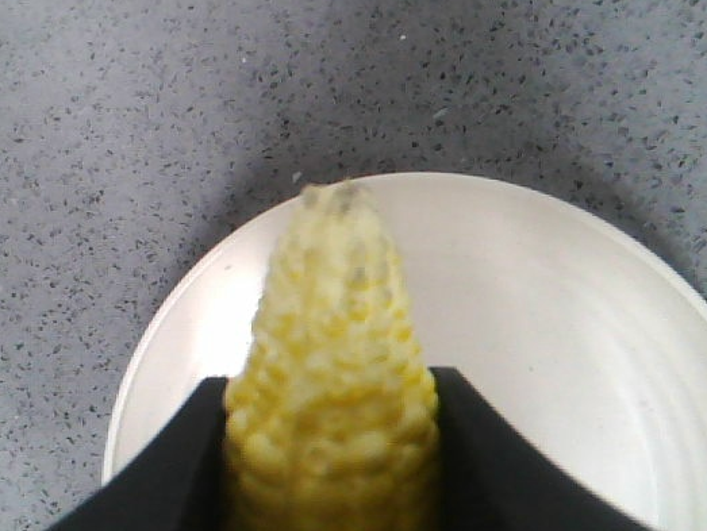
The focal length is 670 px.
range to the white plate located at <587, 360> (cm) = 20.1
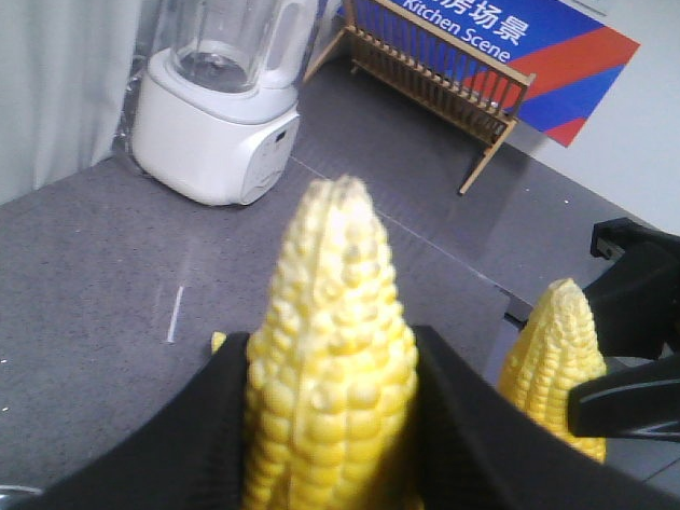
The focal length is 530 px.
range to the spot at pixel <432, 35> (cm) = 99.8
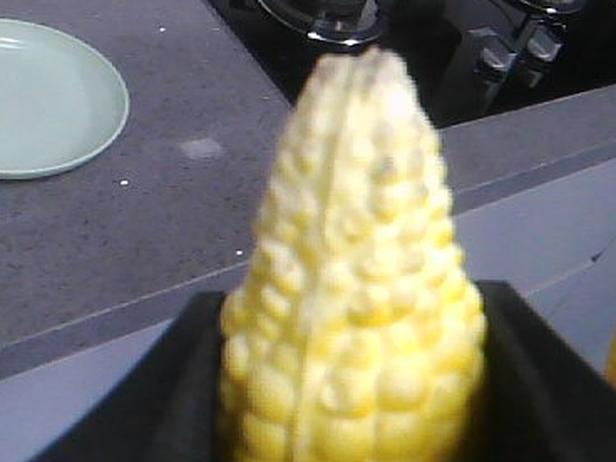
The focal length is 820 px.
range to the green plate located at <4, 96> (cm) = 71.4
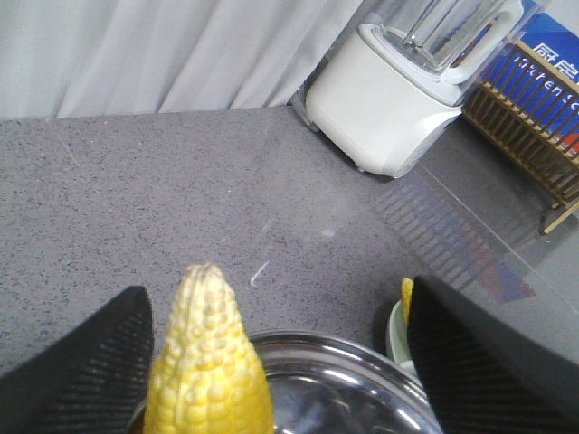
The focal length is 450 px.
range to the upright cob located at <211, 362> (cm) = 13.4
